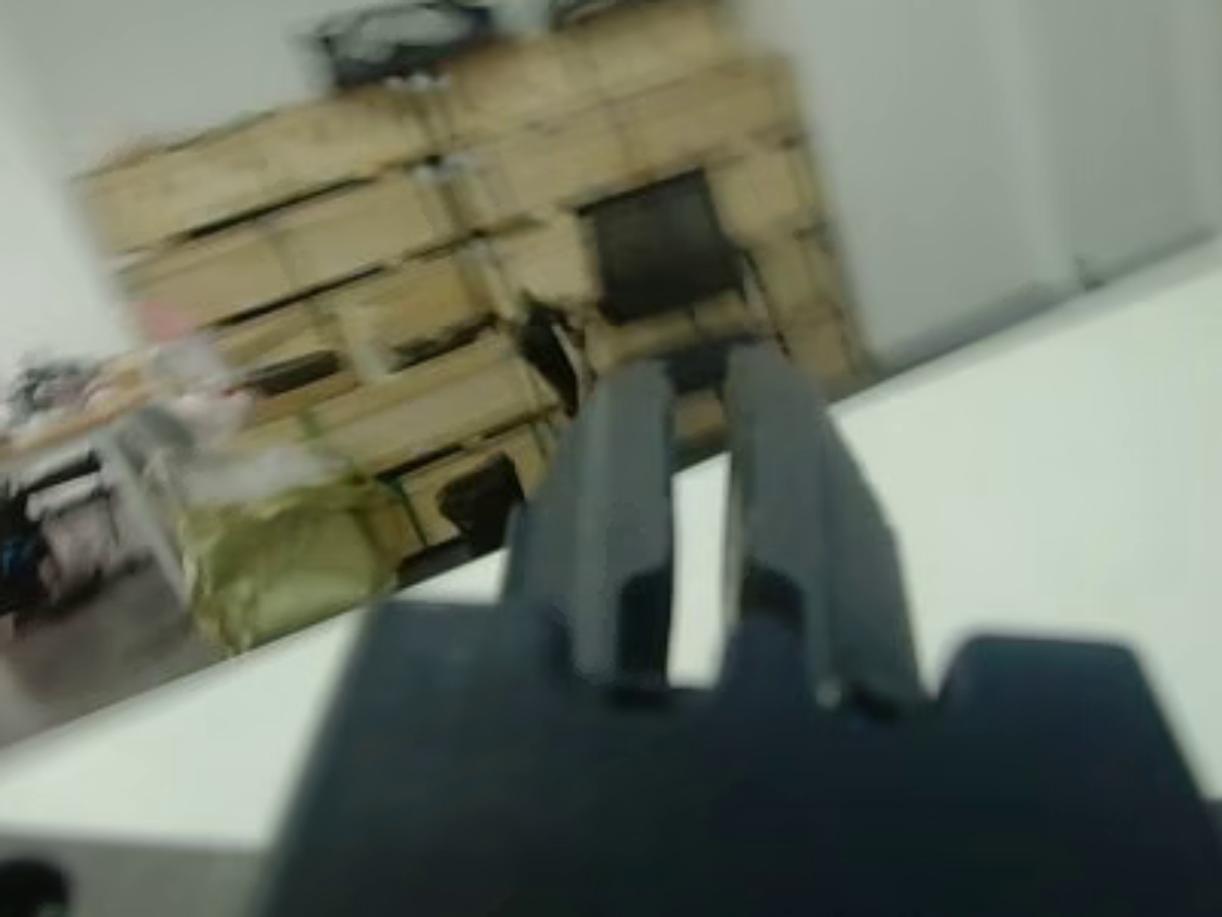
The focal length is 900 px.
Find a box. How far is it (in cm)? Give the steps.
Position in the image: (367, 226)
Opposite edges: (284, 254), (443, 201)
Span in the image = sqrt((443 - 284)^2 + (254 - 201)^2) = 168 px
Real span ≈ 46.5 cm
Depth = focal length * real span / span in the image = 900 * 46.5 / 168 = 249.1 cm
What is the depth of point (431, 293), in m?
2.556
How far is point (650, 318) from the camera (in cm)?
244.4
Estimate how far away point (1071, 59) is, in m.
2.329
